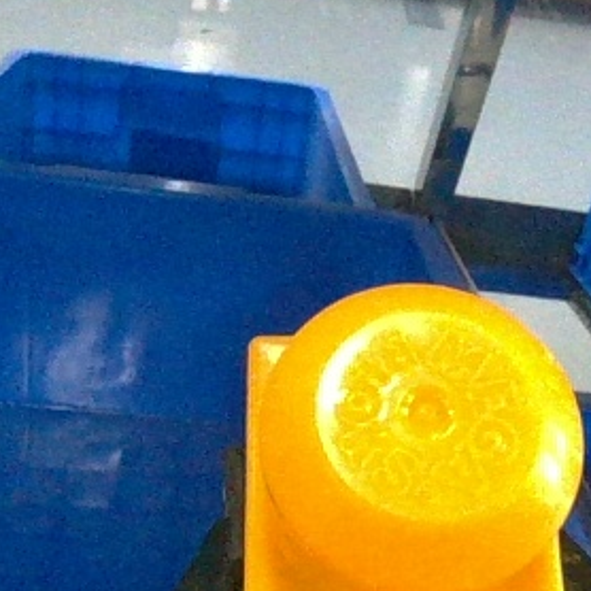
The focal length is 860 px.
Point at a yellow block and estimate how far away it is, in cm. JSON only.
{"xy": [415, 426], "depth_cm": 6.8}
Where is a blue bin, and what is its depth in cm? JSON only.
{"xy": [41, 109], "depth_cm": 92.2}
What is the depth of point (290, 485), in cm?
6.8
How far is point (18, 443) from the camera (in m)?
0.551
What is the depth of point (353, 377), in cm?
7.0
